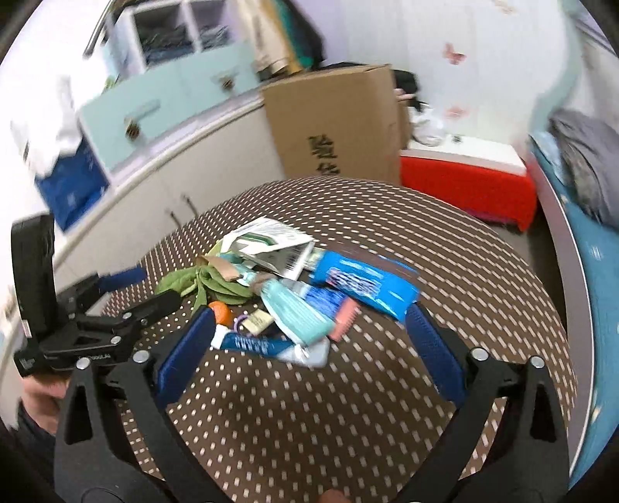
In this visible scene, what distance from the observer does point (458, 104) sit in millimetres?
1008

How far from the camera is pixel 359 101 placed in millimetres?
669

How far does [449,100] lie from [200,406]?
155.2cm

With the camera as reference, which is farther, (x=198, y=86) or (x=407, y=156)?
(x=407, y=156)

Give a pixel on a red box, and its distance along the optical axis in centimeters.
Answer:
(468, 186), 98.5 centimeters

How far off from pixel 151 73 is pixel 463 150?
1.394 metres

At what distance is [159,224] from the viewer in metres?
0.619

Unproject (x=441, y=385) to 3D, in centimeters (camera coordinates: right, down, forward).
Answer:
(4.9, 5.6, 6.8)

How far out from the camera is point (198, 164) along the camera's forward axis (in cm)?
69.3

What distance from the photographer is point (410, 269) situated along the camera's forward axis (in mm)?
196

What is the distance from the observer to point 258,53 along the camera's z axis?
79.5 cm

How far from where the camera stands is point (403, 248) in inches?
8.92

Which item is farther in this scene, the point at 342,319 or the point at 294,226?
the point at 294,226

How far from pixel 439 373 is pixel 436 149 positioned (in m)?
1.233

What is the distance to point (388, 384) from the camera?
0.138 m

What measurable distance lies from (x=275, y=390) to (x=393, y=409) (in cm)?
8.7

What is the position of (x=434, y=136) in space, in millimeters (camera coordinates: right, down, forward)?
(645, -535, 1039)

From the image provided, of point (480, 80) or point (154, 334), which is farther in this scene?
point (480, 80)
